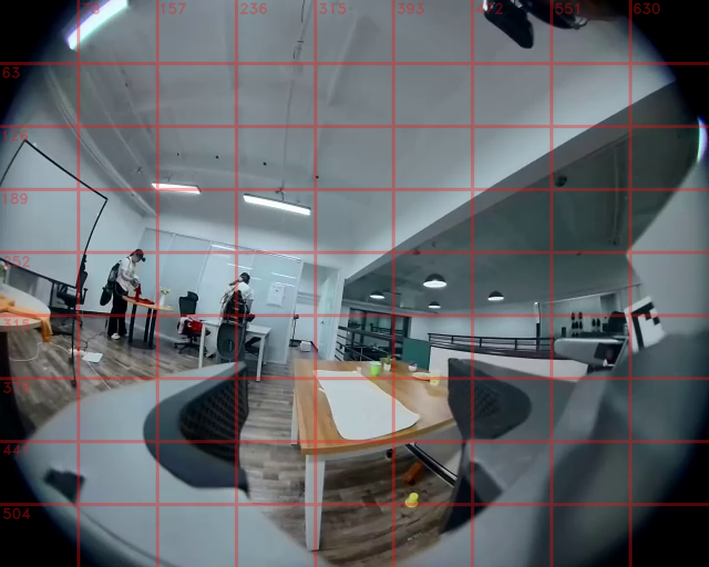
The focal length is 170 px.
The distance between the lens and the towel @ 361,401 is 0.63 metres.
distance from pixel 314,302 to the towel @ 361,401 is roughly 5.54 metres
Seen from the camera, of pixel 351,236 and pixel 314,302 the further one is pixel 314,302.
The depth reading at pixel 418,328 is 6.80 metres.
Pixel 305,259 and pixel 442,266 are 4.29 metres apart.
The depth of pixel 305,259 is 3.96 metres.
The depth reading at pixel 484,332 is 4.96 metres.
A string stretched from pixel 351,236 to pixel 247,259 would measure 2.72 metres.
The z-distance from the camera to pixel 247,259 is 3.50 metres.
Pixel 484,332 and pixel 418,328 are 2.67 metres apart.
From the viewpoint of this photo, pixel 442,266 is 5.11 metres away.
